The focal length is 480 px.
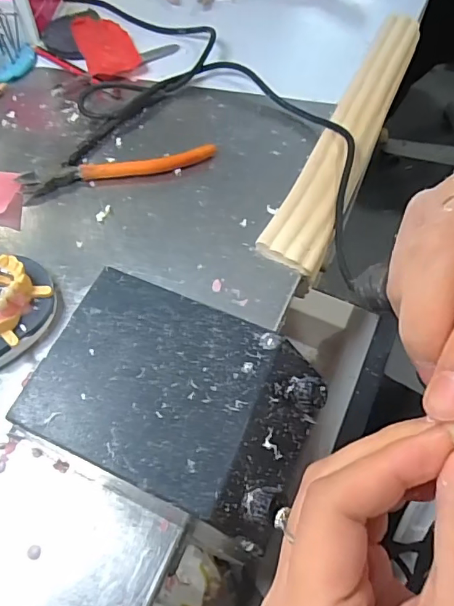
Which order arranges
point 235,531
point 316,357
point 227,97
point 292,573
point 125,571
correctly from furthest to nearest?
point 316,357 > point 227,97 > point 125,571 > point 235,531 > point 292,573

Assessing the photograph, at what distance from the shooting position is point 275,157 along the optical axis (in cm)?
38.9

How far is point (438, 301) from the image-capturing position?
146 mm

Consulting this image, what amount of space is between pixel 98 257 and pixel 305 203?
6.08 inches

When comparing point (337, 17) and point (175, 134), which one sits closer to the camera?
point (175, 134)

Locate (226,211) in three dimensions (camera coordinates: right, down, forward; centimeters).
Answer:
(-0.2, -6.8, 35.7)

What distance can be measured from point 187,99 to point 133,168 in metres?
0.100

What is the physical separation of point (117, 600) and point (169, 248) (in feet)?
0.707

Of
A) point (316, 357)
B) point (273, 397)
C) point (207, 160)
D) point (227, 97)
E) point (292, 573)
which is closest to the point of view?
point (292, 573)

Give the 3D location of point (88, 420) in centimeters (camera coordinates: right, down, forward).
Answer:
(-5.6, 4.7, 18.8)

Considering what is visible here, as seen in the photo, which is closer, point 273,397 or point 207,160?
point 273,397

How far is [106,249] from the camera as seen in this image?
0.335m

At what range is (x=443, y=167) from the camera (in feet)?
4.622

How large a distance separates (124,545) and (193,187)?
0.817 feet

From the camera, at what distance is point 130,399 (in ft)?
0.635

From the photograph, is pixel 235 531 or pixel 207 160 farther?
pixel 207 160

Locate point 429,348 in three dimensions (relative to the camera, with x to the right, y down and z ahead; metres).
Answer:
(0.059, 0.013, 0.148)

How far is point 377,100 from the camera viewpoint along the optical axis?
0.427 meters

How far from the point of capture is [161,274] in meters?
0.327

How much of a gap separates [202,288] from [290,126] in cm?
17.3

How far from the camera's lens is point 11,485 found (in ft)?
0.825

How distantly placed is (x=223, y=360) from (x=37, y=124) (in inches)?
12.12

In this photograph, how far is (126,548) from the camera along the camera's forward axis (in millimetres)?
242
